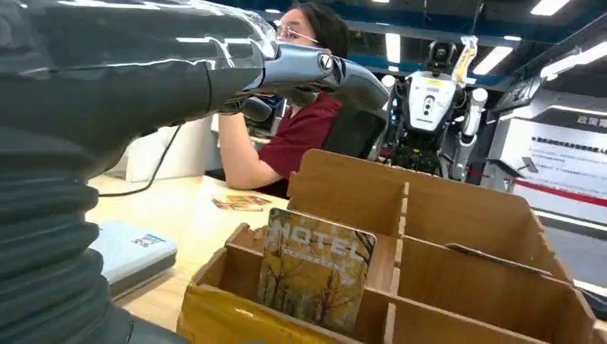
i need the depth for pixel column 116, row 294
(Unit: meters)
0.209
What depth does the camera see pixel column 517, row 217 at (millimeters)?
246
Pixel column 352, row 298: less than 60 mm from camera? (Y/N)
N.
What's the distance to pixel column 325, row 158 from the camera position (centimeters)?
28.1
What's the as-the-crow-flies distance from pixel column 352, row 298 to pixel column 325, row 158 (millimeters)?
159
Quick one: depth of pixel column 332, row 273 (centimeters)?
13.8
